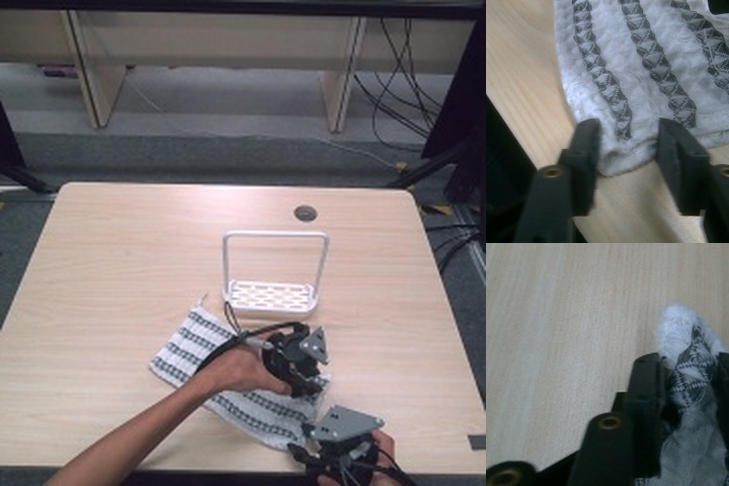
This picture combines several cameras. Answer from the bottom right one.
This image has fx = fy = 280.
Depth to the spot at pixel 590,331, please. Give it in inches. 5.0 inches
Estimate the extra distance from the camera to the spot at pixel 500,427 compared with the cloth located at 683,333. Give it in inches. 1.5 inches
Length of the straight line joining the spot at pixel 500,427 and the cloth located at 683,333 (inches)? 3.2 inches
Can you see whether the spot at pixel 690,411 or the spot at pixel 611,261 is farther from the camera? the spot at pixel 611,261
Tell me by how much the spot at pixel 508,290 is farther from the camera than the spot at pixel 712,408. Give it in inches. 2.3 inches
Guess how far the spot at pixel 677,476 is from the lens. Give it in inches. 3.2 inches
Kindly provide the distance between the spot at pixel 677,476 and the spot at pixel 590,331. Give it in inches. 2.8 inches
